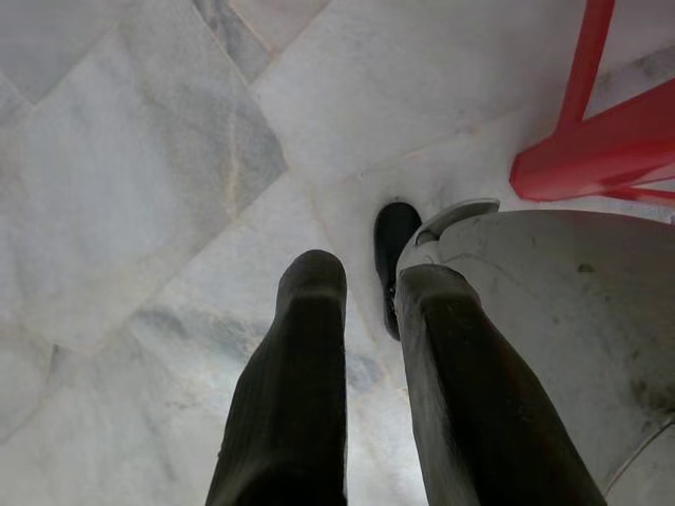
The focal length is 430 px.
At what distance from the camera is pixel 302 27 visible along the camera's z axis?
596 millimetres

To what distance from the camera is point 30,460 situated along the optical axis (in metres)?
0.705

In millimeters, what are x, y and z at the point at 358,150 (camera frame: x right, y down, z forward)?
(20, -151, 608)

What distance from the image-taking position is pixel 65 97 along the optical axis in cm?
63.5

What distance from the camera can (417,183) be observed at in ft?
1.990

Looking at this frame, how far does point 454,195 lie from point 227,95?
0.358 m

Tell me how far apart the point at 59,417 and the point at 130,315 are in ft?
0.718

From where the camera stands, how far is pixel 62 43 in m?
0.627

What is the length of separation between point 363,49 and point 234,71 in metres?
0.187

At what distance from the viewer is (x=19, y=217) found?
0.660 meters

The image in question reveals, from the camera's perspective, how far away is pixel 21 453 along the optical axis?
0.705 m

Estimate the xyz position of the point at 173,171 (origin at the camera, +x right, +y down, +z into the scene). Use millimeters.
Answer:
(-255, -127, 632)

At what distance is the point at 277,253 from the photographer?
0.628m

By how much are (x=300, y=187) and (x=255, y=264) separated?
0.132m

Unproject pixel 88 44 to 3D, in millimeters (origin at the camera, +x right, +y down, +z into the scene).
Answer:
(-381, -315, 624)

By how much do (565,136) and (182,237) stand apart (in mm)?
525

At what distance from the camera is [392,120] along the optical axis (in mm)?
601

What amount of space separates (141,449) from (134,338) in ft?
0.607
